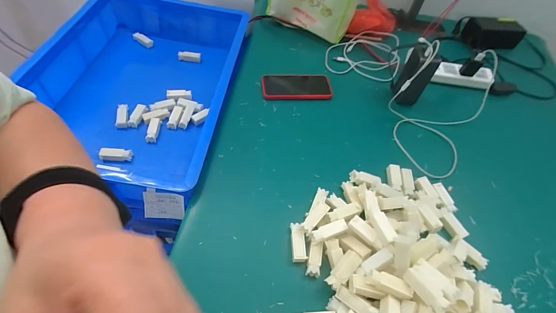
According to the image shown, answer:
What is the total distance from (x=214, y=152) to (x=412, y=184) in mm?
399

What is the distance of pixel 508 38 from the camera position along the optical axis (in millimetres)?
914

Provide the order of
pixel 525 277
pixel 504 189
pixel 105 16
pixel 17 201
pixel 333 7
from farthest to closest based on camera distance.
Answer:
pixel 105 16 > pixel 333 7 > pixel 504 189 > pixel 525 277 > pixel 17 201

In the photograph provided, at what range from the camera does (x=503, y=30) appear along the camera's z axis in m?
0.910

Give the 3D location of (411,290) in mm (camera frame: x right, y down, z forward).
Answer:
(185, 186, 414)

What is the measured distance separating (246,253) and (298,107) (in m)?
0.365

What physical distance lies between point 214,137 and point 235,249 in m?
0.251

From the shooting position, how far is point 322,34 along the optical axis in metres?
0.861

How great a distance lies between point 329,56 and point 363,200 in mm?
468

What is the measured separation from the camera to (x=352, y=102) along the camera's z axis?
0.739 meters

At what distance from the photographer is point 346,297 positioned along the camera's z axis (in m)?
0.437

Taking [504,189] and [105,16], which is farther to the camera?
[105,16]

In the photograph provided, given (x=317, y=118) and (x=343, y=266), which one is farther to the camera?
(x=317, y=118)

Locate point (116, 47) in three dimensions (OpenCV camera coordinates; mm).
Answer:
(-491, -331, 911)

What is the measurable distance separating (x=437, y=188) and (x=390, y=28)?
1.812 feet

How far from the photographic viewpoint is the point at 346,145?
0.665 meters

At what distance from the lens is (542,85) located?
2.695ft

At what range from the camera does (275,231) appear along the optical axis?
516 mm

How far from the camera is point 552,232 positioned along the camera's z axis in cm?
56.7

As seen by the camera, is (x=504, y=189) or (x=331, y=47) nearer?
(x=504, y=189)

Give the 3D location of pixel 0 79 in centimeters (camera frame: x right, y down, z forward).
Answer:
(-22.7, -6.3, 24.5)

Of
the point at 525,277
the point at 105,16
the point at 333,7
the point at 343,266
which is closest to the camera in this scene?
the point at 343,266

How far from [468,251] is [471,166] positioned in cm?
21.5
